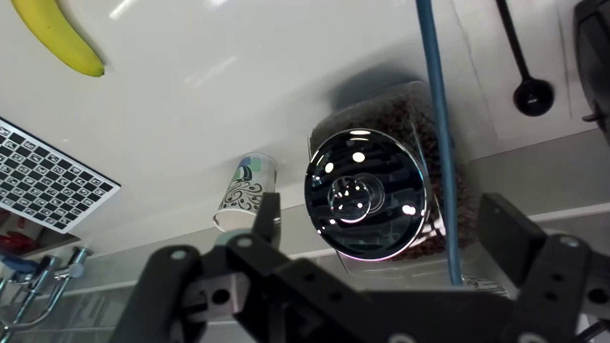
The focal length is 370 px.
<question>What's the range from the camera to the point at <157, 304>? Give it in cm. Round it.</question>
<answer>Looks like 9 centimeters.</answer>
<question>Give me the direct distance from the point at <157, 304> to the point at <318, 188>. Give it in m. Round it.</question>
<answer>My estimate is 0.28 meters.</answer>
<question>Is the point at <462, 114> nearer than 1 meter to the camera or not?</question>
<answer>Yes.</answer>
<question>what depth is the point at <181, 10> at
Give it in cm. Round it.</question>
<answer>Roughly 39 centimeters from the viewpoint.</answer>
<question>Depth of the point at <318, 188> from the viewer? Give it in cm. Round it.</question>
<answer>About 37 centimeters.</answer>
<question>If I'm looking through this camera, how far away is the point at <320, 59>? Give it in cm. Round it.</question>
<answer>Around 42 centimeters.</answer>
